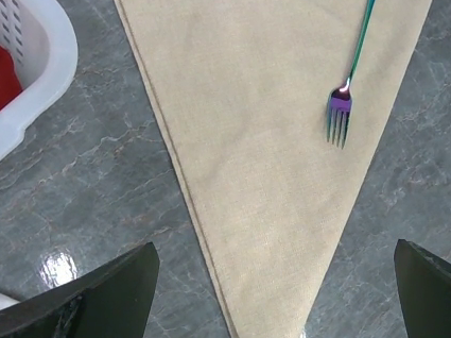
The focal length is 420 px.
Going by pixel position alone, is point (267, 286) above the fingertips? no
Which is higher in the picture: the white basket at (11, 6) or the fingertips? the white basket at (11, 6)
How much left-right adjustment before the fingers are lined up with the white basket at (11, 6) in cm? 15 left
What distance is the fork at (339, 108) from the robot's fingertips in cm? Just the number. 26
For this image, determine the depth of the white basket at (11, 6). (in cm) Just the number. 23
